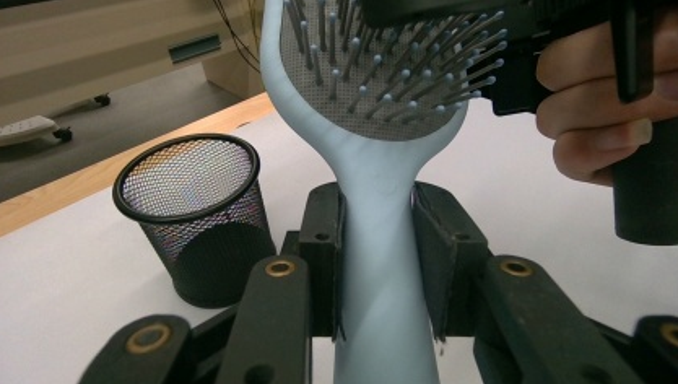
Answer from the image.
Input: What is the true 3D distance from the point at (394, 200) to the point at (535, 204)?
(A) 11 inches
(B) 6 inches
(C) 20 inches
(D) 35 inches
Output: A
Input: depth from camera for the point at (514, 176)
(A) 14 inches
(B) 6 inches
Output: A
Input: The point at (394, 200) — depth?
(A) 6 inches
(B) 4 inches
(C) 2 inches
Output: B
